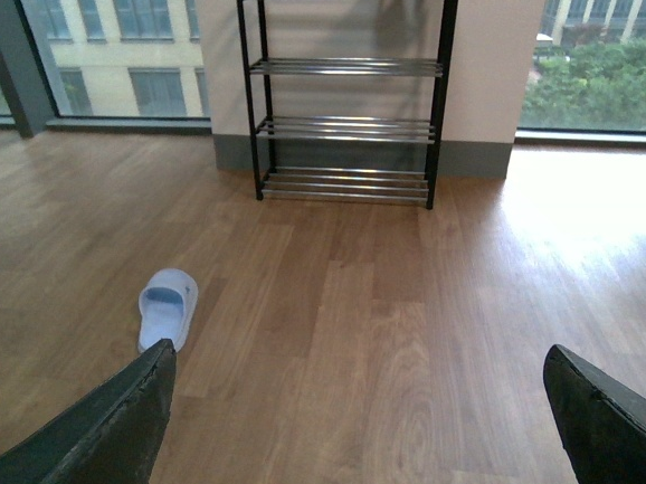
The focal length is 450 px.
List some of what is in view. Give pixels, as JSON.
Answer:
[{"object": "grey skirting wall", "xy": [493, 157]}]

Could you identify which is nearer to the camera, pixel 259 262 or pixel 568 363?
pixel 568 363

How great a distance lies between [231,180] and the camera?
141.1 centimetres

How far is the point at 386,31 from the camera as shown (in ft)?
4.050

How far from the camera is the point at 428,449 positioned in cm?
61.4

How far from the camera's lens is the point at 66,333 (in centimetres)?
82.3

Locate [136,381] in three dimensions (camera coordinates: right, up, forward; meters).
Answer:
(-0.034, -0.026, 0.081)

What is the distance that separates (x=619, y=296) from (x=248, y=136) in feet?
3.633

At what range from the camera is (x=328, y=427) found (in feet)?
2.126

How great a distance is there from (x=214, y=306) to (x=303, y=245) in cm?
28.5

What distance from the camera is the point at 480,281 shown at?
942 millimetres

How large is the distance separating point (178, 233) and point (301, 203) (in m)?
0.345

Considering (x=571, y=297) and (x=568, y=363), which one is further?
(x=571, y=297)

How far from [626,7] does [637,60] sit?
0.612 feet

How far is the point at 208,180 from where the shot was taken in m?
1.412

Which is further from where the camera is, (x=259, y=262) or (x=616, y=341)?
(x=259, y=262)

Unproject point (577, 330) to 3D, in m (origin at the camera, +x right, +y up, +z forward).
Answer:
(0.467, -0.162, 0.806)

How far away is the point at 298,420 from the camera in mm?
660
